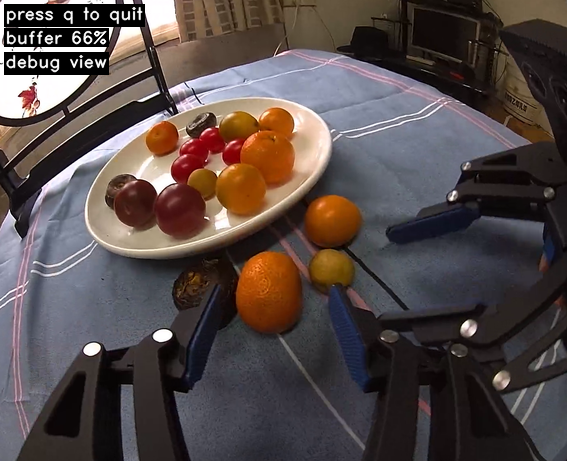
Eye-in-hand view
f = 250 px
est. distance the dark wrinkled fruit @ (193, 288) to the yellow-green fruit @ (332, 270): 8cm.
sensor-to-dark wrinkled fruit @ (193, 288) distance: 14cm.
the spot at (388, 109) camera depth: 31cm.
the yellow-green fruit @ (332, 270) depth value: 14cm.
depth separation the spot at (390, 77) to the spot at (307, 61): 14cm.
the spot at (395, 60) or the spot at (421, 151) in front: The spot at (421, 151).
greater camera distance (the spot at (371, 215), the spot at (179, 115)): The spot at (179, 115).
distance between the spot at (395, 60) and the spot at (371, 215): 110cm.
